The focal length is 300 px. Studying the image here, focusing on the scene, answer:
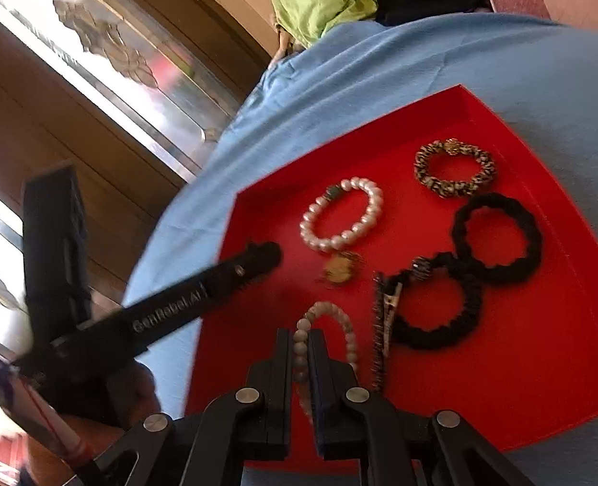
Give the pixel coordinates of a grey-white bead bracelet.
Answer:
(348, 328)

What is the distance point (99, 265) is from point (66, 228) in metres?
0.851

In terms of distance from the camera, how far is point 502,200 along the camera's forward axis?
13.9 cm

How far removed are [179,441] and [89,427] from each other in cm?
6.4

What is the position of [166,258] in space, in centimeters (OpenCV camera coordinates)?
(-19.0, 2.0, 39.0)

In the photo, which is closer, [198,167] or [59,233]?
[59,233]

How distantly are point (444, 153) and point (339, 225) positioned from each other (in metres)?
0.101

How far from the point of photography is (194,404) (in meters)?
0.157

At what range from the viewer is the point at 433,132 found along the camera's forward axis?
0.220m

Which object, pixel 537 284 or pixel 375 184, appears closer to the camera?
pixel 537 284

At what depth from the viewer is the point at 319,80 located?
422mm

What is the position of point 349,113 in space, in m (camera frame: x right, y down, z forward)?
(0.061, -0.159, 0.330)

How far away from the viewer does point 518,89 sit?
7.52 inches

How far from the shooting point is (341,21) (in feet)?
1.524

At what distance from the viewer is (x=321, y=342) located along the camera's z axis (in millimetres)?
107

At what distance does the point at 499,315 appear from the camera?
0.116 metres

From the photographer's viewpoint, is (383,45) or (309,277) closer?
(309,277)

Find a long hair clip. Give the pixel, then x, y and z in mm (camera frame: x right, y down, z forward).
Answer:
[379,313], at (42, 37, 146)

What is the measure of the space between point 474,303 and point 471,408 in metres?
0.050
